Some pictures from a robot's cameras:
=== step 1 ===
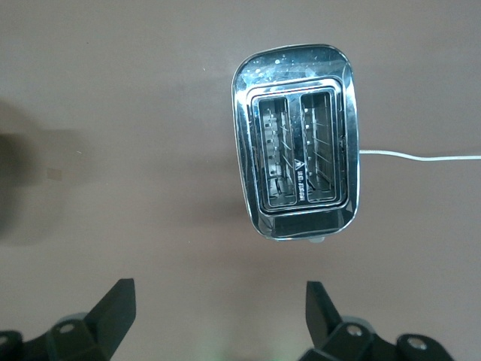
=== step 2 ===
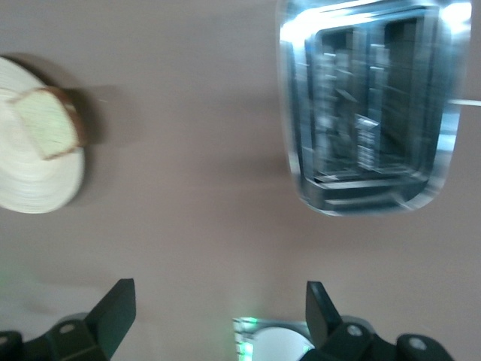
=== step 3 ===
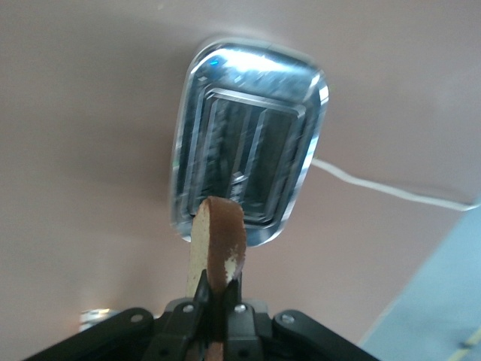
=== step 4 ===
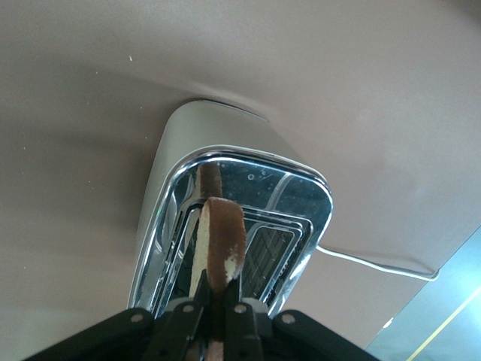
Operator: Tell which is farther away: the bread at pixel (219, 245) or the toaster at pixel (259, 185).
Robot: toaster
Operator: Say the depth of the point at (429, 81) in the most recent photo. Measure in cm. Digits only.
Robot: 42.8
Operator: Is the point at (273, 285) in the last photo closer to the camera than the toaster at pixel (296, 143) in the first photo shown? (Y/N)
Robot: Y
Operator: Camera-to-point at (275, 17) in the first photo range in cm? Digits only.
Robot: 50.2
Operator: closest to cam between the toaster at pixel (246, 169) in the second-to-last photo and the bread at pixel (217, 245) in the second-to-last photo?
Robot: bread
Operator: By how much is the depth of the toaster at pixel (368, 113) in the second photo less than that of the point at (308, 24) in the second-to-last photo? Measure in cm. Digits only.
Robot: 16.1
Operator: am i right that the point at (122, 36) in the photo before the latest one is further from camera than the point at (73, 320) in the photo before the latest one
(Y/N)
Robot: N
